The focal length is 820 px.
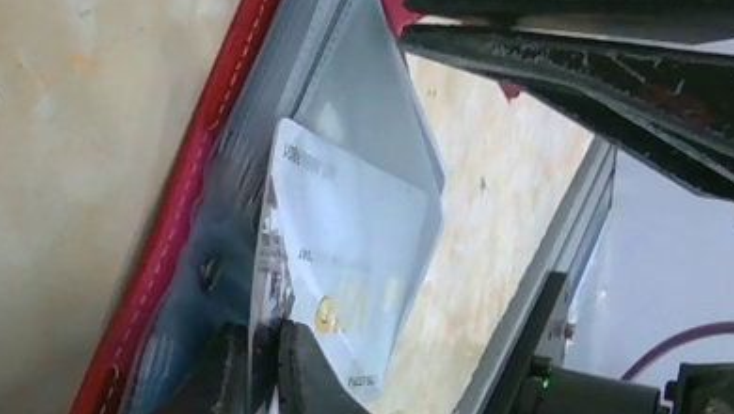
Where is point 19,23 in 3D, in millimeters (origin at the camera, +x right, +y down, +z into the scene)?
(-44, -23, 98)

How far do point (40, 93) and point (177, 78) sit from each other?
0.031m

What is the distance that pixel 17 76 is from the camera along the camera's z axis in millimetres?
99

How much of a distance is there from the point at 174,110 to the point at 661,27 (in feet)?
0.277

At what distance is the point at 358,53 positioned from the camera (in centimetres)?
16.3

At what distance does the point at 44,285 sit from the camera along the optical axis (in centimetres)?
10.8

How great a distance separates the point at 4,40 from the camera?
0.096 metres

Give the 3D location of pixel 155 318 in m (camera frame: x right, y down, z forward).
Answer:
(-0.034, 0.018, 0.128)

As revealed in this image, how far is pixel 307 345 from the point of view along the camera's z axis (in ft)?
0.425

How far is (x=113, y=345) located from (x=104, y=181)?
2.6 cm

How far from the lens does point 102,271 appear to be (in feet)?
0.390

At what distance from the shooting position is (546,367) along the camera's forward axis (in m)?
0.406

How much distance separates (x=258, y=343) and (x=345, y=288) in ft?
0.120

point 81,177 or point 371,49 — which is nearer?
point 81,177

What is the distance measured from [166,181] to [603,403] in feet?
1.004

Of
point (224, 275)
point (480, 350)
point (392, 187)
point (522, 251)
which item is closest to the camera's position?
point (224, 275)

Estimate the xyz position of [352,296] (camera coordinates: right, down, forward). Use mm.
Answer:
(-4, 19, 174)

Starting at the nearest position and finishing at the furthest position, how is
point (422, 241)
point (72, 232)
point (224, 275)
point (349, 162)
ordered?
point (72, 232)
point (224, 275)
point (349, 162)
point (422, 241)

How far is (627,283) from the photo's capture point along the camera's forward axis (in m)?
0.722

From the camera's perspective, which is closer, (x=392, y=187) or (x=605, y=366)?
(x=392, y=187)

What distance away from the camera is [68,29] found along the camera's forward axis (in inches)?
4.17

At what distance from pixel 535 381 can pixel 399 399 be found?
0.155 meters

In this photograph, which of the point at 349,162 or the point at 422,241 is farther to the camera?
the point at 422,241
